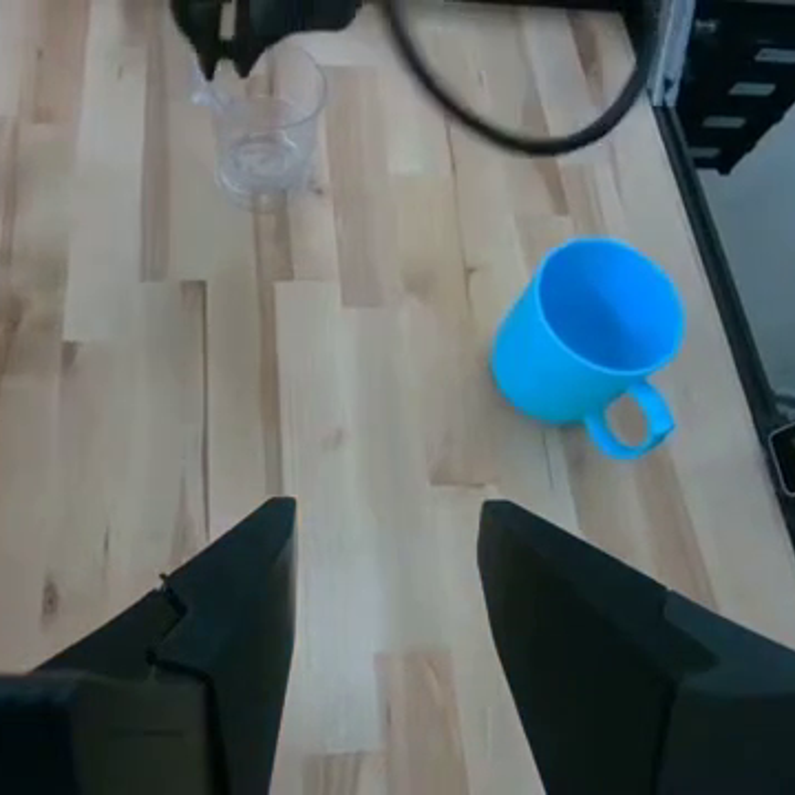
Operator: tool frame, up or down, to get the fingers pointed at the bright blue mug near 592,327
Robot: down
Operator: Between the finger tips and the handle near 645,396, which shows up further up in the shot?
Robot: the handle near 645,396
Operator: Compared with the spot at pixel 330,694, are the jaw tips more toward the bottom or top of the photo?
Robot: top
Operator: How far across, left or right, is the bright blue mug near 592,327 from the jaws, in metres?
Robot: right: 0.158 m
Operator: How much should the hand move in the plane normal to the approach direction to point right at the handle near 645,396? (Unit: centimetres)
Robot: right: 16.0 cm, down: 7.1 cm
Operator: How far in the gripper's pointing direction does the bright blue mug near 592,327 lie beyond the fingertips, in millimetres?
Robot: 346 mm
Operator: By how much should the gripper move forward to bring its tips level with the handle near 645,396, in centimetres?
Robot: 26.5 cm
